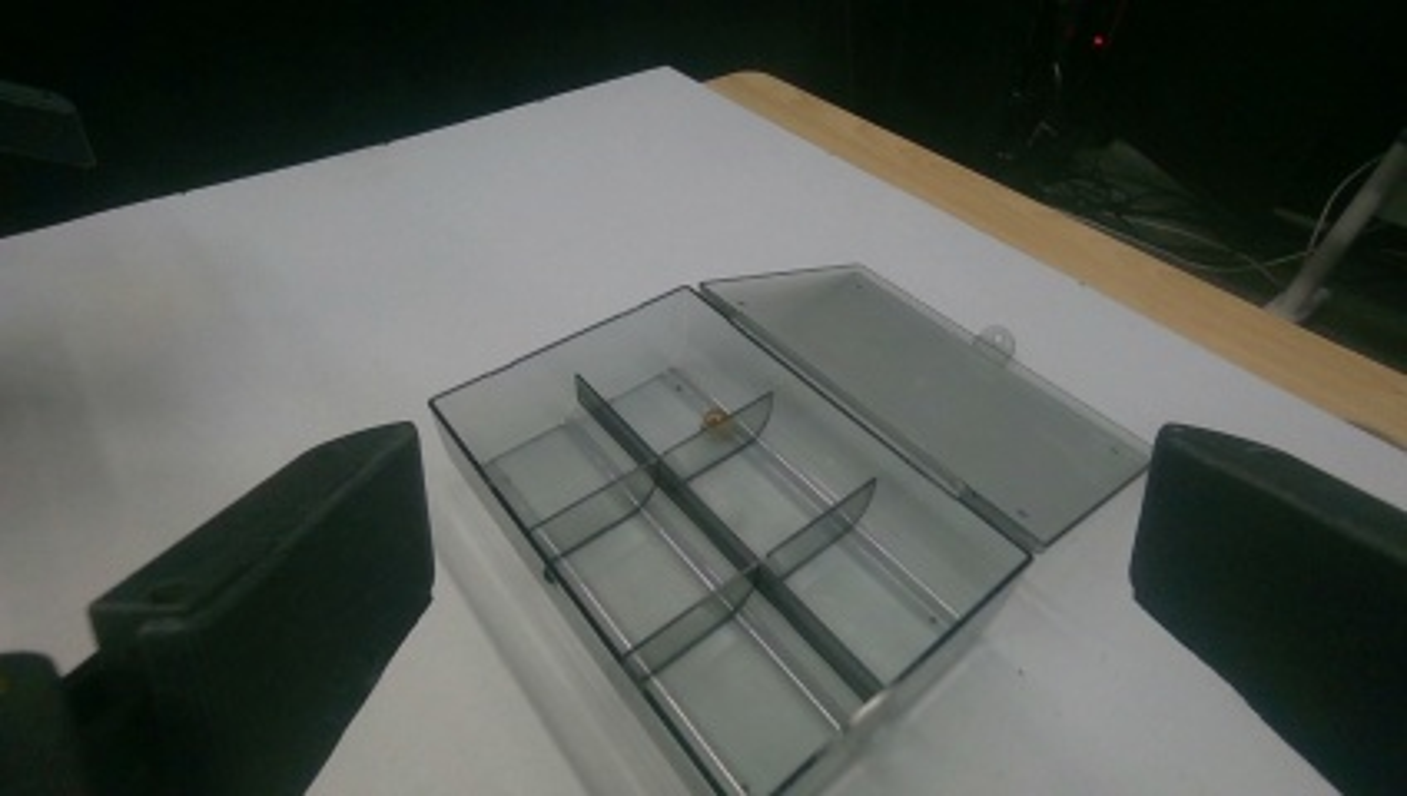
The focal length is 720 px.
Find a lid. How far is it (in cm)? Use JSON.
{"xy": [1033, 459], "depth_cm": 31.7}
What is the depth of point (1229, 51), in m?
1.538
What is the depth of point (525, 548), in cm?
24.4
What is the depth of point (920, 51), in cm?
157.1
